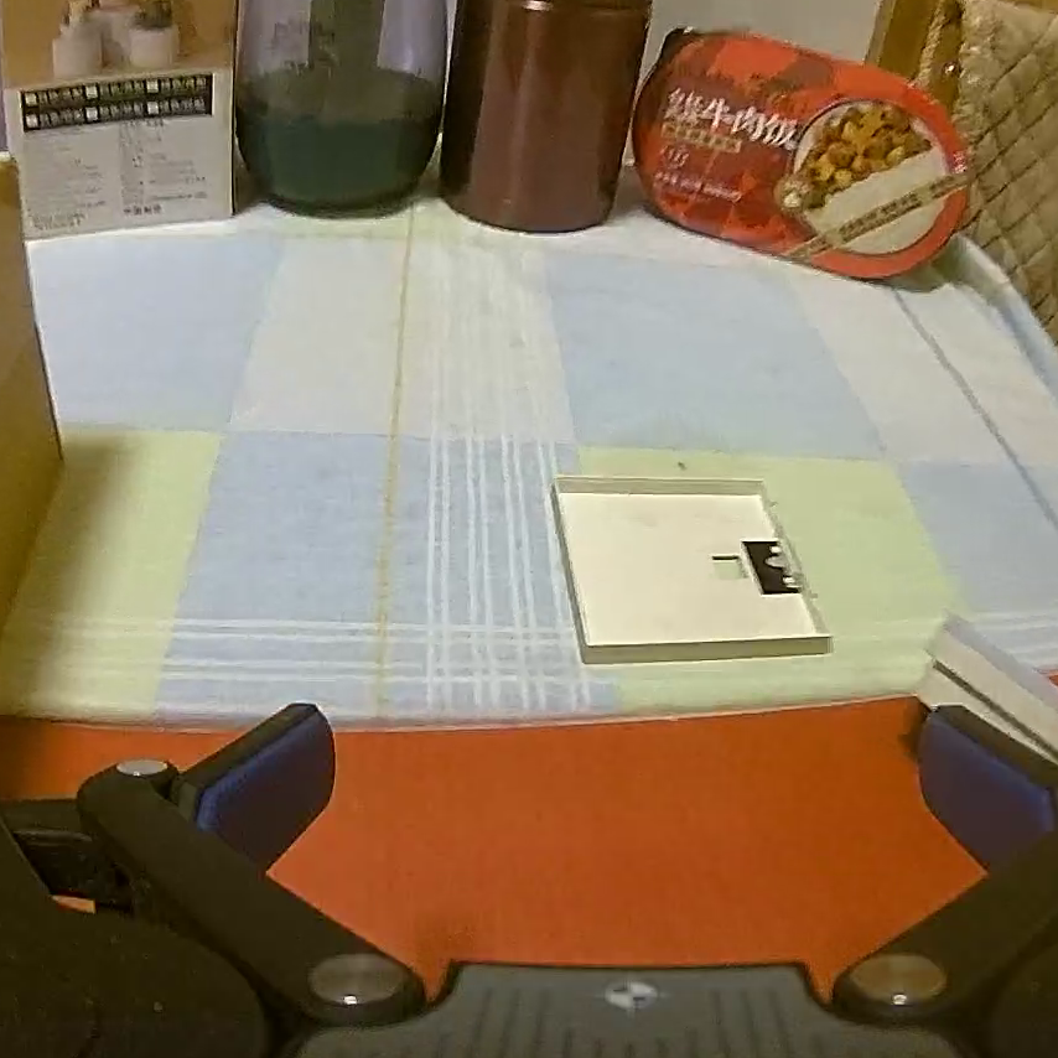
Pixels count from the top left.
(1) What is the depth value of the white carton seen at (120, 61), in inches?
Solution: 15.3 inches
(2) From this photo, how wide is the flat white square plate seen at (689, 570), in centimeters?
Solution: 8.5 centimeters
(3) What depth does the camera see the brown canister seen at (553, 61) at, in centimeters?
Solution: 46.9 centimeters
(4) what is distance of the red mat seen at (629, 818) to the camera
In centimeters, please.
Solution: 25.6 centimeters
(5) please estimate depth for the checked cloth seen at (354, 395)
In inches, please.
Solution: 14.9 inches
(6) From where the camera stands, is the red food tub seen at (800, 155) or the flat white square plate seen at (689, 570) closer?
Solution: the flat white square plate
